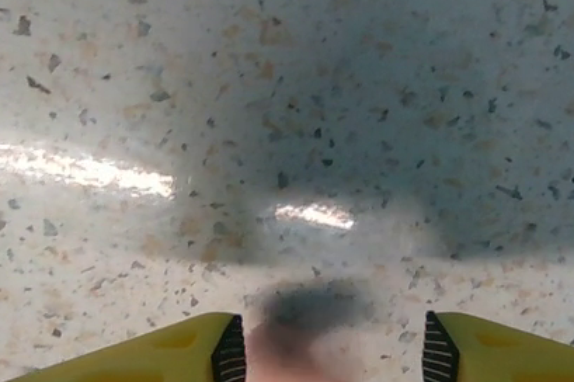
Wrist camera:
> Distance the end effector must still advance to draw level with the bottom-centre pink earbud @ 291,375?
0.6 in
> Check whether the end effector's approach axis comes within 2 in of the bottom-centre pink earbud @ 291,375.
yes
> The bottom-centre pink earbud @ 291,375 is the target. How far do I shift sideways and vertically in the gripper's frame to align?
left by 0.3 in, down by 1.0 in
